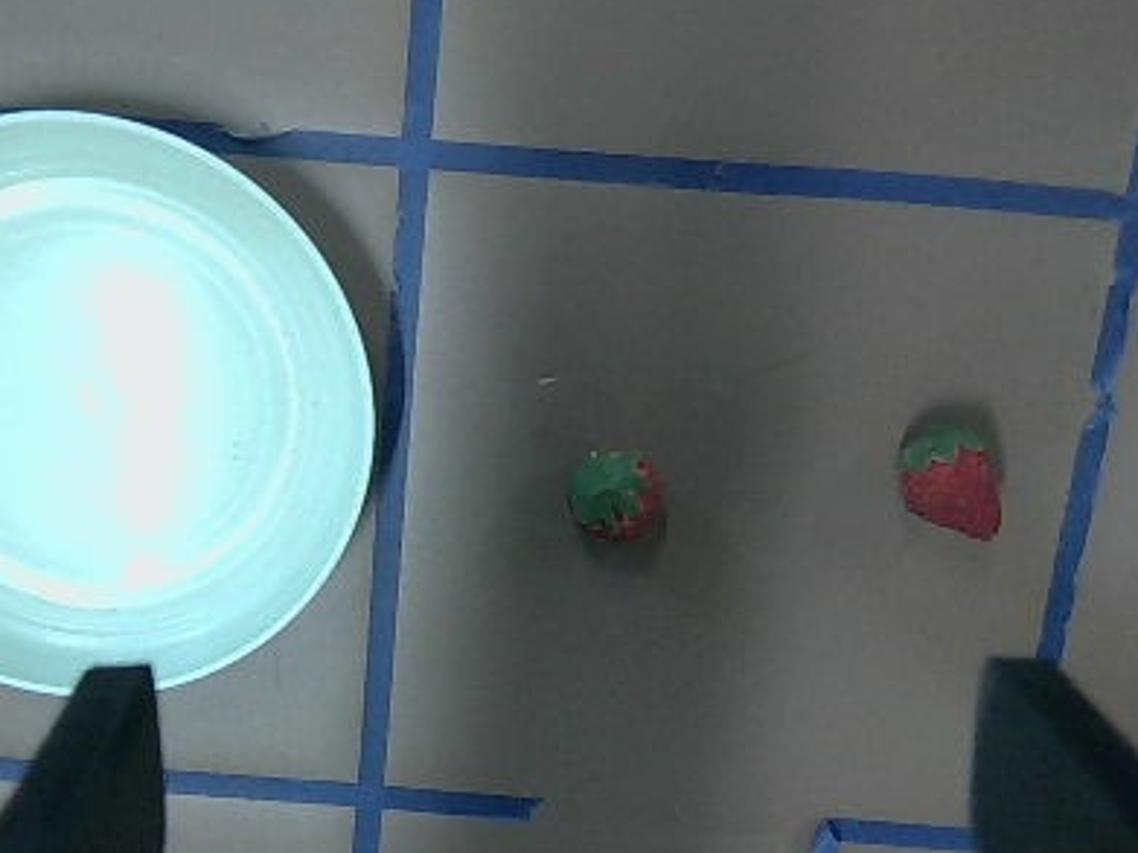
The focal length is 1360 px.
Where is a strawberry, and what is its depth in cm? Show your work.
Location: (950, 481)
Opposite edges: (950, 426), (950, 528)
Span in pixels = 528 - 426 = 102 px
True span: about 3.3 cm
Distance from the camera = focal length * true span / span in pixels = 1360 * 3.3 / 102 = 44.0 cm
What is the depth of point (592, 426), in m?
0.466
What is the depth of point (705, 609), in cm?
48.2
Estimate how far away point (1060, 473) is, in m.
0.468
